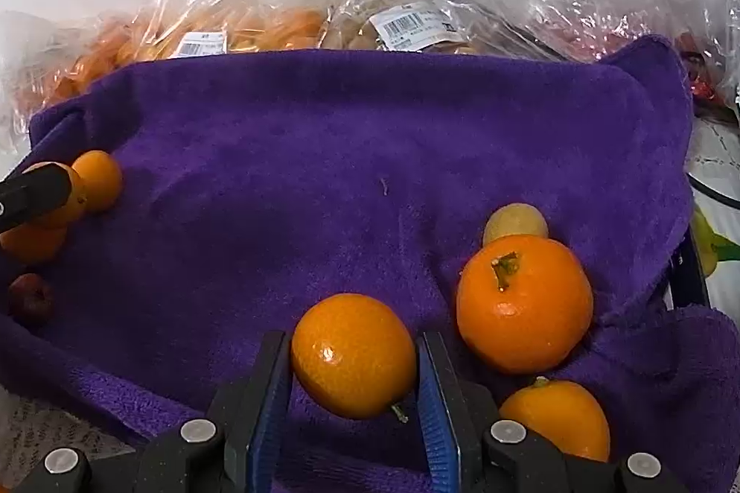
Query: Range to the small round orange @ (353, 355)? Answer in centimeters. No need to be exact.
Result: It's roughly 10 cm from the lens.
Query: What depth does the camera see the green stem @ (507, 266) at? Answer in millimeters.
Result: Estimated at 122 mm.
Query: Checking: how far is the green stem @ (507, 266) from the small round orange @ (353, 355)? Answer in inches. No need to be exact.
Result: Roughly 2 in in a straight line.
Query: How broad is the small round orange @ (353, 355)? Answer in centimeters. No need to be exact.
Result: Close to 3 cm.
